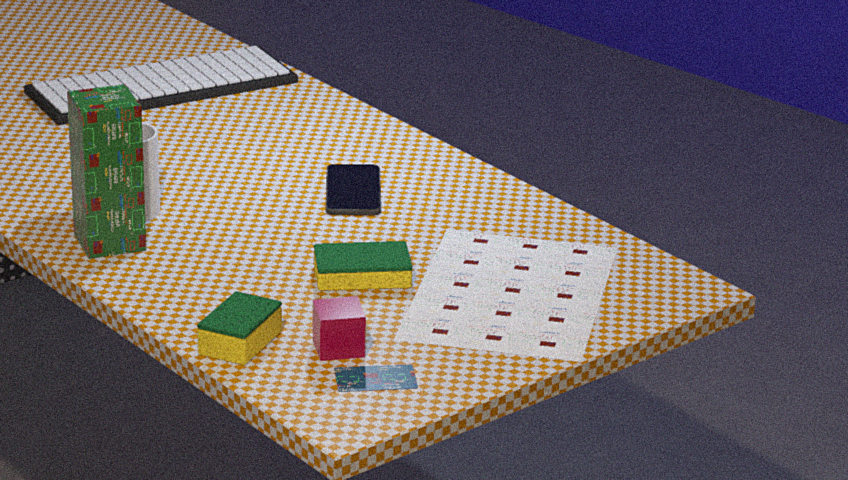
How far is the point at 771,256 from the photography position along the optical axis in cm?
441.0

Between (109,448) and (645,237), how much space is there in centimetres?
124.3

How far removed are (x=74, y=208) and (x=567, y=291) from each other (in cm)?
59.9

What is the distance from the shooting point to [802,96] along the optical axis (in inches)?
199.70

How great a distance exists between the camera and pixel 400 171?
3.008m

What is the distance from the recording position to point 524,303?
2675mm

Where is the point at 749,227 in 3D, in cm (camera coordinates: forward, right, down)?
(452.5, 63.2, -2.4)

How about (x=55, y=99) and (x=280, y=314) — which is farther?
(x=55, y=99)

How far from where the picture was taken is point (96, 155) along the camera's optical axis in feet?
8.873

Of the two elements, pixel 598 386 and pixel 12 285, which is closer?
pixel 598 386

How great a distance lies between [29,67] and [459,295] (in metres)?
0.920

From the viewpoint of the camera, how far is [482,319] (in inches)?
103.80

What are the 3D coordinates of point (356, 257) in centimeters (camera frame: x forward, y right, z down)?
(271.0, -7.9, 2.0)

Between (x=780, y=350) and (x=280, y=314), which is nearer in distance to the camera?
(x=280, y=314)

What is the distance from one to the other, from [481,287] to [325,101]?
602mm

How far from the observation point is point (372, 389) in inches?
97.76

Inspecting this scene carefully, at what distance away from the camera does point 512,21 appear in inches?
218.55
